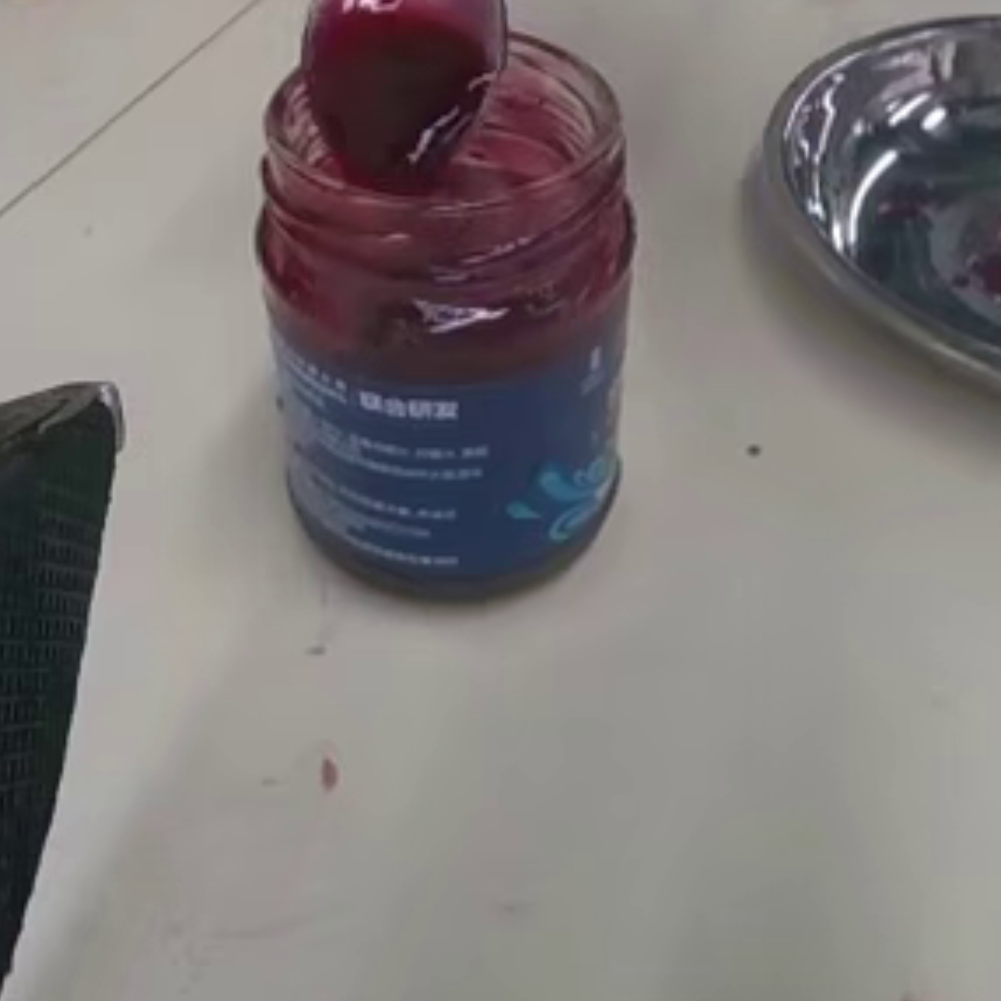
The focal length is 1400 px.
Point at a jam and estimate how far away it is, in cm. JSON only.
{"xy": [449, 313], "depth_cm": 19.3}
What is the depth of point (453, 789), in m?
0.205
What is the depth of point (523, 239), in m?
0.191
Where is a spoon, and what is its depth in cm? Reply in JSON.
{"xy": [407, 12], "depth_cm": 18.3}
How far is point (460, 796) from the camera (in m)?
0.204
